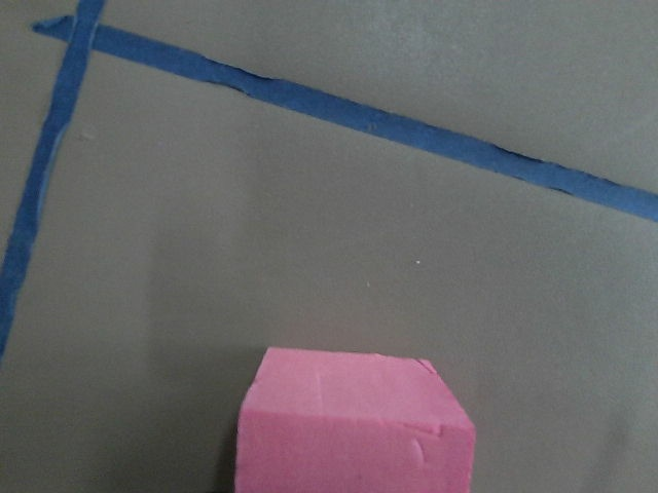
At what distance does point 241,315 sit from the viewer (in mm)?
184

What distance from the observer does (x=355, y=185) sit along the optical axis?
18.2 centimetres

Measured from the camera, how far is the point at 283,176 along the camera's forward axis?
0.181m

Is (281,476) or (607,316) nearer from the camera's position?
(281,476)

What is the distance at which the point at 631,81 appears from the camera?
0.596 ft

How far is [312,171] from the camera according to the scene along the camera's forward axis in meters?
0.181

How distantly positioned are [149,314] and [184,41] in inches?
4.12

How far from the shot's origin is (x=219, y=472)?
186 millimetres

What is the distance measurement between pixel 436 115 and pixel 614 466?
156 millimetres

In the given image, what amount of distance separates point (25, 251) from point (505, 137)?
18.9 centimetres

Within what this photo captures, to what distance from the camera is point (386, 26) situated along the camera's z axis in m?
0.180

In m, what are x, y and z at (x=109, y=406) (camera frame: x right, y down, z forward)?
(-0.086, 0.063, 0.184)

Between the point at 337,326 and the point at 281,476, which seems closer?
the point at 281,476

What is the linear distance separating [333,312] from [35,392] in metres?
0.120

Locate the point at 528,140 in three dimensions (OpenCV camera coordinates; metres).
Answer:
(0.076, -0.040, 0.182)

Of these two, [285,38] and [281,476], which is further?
[285,38]

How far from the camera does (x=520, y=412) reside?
7.35 inches

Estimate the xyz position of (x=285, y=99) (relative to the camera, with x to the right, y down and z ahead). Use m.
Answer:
(-0.017, -0.055, 0.180)

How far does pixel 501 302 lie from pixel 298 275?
0.260 ft

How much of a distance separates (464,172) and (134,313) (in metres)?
0.138

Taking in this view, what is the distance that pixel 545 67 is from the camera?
0.594 ft
